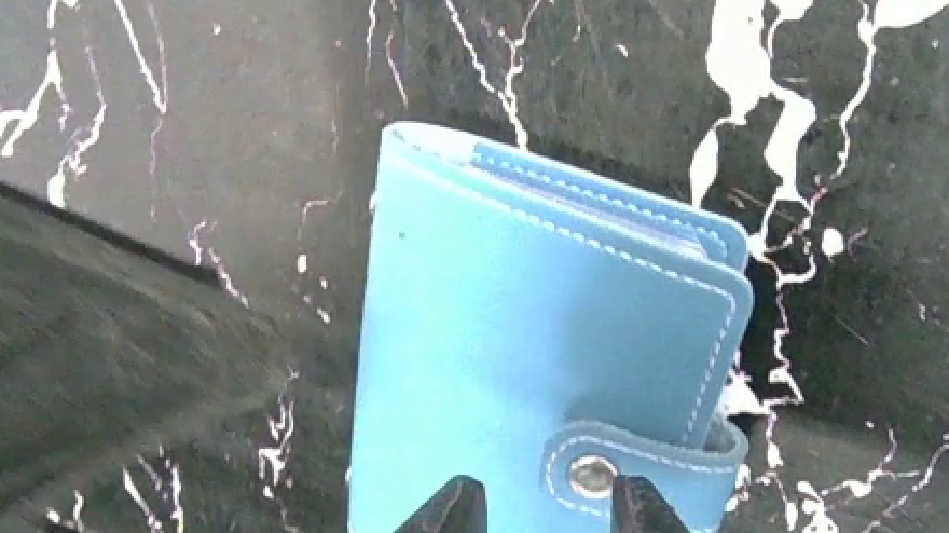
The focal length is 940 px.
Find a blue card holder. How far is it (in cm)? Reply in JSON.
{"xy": [559, 296], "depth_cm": 17.3}
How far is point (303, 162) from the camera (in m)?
0.20
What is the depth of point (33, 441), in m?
0.13
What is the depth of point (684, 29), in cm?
16.3
